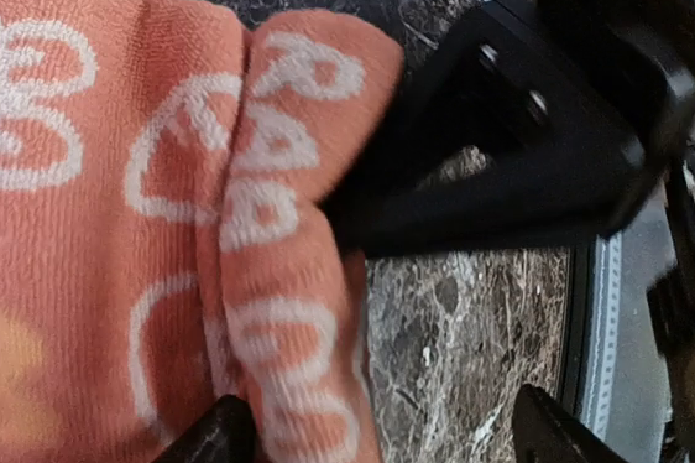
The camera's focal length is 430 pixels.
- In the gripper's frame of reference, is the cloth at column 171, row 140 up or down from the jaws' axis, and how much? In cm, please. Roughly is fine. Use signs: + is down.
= -6
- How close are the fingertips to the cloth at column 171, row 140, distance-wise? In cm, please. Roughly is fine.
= 8
